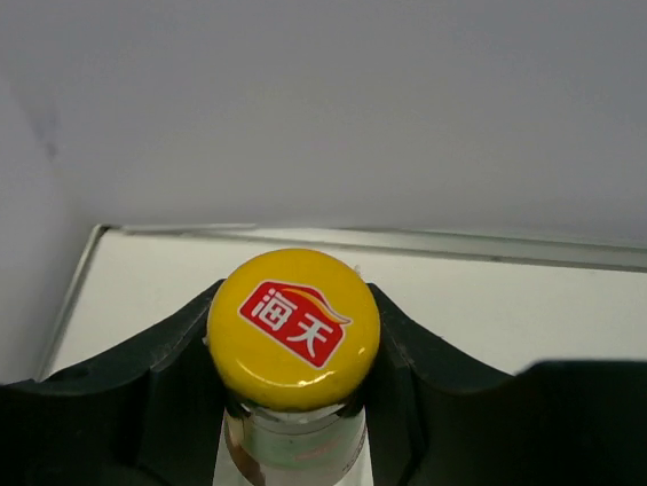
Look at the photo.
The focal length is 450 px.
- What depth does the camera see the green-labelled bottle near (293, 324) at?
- approximately 79 millimeters
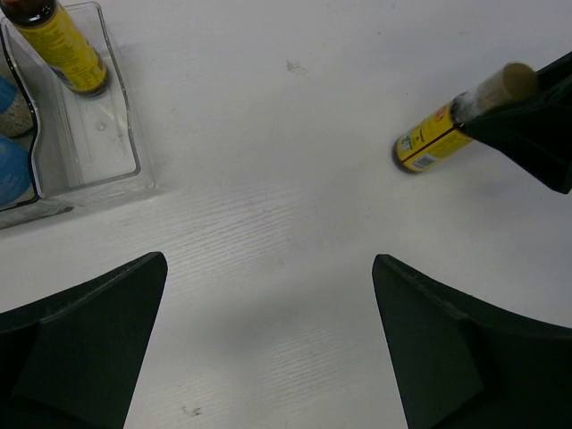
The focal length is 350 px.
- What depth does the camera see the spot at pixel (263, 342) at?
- approximately 329 millimeters
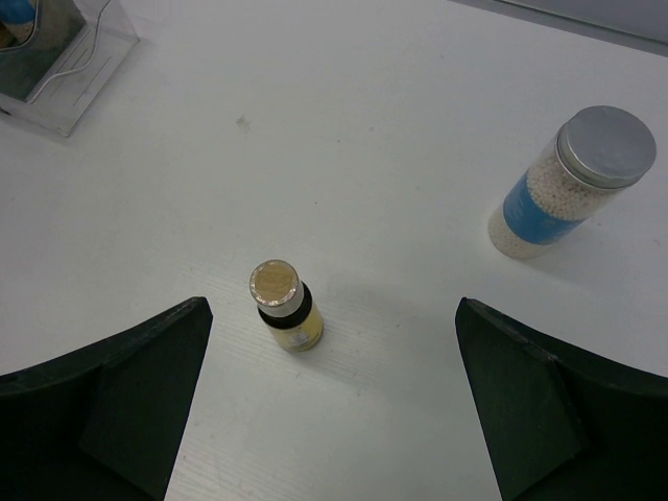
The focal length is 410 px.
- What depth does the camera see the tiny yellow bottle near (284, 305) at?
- approximately 229 millimeters
